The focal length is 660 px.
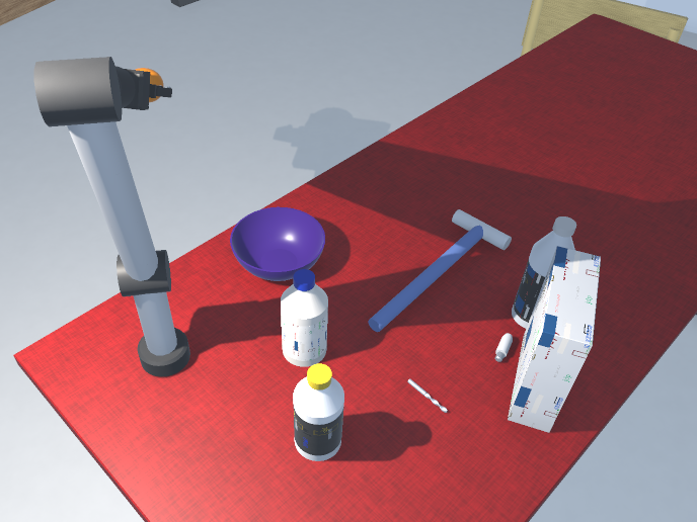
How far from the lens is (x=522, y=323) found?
3.507 ft

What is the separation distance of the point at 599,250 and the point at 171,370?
77.4 centimetres

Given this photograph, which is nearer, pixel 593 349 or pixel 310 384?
pixel 310 384

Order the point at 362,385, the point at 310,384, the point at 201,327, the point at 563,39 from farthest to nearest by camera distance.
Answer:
the point at 563,39, the point at 201,327, the point at 362,385, the point at 310,384

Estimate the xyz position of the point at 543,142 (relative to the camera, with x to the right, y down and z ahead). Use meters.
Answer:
(0.422, -0.258, 1.446)

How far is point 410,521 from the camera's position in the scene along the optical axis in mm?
838

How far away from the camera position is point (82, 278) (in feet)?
7.173

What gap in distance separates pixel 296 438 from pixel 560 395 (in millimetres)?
353

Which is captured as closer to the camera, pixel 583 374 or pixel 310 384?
pixel 310 384

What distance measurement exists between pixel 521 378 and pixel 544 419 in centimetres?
6.7

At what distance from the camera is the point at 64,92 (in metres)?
0.549

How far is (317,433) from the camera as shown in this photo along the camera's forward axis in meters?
0.838

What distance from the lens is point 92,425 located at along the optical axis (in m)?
0.910

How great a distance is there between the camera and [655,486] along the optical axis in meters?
1.763

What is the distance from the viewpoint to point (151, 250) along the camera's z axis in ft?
2.635

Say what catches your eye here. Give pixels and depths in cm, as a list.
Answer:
- plug (504, 347): 102.0 cm
- bottle (304, 321): 92.1 cm
- bowl (278, 242): 117.5 cm
- hammer (441, 266): 112.8 cm

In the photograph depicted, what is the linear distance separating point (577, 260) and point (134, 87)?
0.681 m

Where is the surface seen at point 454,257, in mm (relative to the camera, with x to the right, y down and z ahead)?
(183, -6, 1149)
